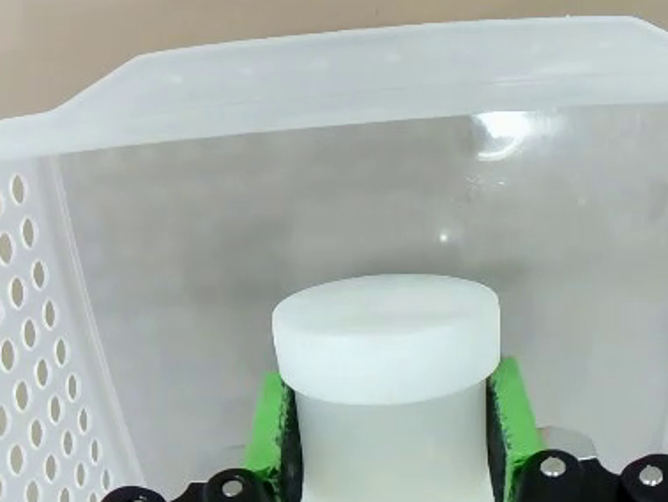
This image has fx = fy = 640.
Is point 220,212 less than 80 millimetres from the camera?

no

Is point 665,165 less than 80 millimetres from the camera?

no

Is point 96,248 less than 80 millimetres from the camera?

no

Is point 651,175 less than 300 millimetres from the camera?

yes

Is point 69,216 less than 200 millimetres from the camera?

yes

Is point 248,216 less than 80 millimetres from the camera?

no

